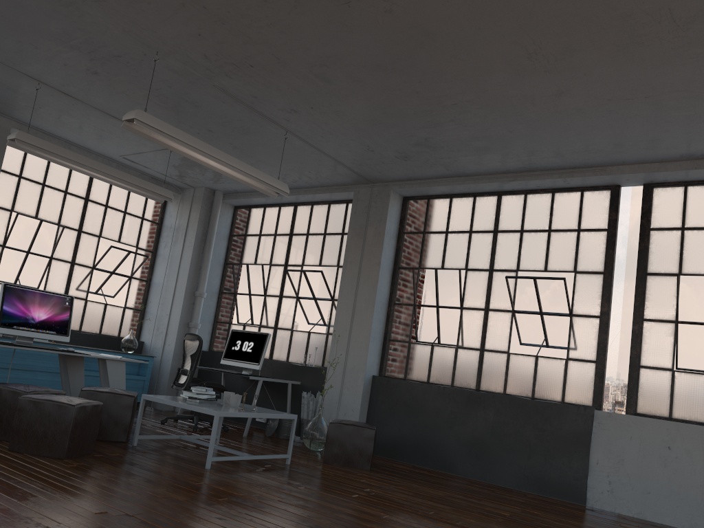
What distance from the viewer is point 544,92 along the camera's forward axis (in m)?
4.77

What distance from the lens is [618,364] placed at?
30228mm

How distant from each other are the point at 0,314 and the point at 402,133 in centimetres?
417

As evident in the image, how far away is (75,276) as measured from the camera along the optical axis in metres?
8.30

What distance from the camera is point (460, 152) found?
6.22m

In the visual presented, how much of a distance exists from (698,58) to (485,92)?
59.1 inches

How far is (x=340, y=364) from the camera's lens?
24.2 ft

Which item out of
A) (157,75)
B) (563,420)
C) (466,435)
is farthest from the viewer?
(466,435)

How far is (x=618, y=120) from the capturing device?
16.6 ft

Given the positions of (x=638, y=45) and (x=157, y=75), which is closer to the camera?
(x=638, y=45)

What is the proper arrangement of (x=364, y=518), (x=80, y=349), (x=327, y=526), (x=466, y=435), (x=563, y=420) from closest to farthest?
(x=327, y=526), (x=364, y=518), (x=563, y=420), (x=466, y=435), (x=80, y=349)

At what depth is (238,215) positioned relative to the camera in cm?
944

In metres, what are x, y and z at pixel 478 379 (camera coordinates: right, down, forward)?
(1.38, 1.07, 6.65)

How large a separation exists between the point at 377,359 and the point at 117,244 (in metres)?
33.5

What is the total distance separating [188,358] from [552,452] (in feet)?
13.7

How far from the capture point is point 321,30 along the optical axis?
4360mm

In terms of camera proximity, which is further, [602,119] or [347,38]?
[602,119]

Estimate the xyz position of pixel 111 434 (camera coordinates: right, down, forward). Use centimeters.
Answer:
(-210, 135, 534)

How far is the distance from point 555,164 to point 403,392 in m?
2.97

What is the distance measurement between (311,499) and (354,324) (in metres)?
3.33

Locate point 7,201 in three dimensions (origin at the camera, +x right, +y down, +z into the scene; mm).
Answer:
(-4269, -989, 7547)

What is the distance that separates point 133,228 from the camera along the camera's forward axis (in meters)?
9.01

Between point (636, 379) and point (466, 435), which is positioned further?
point (466, 435)
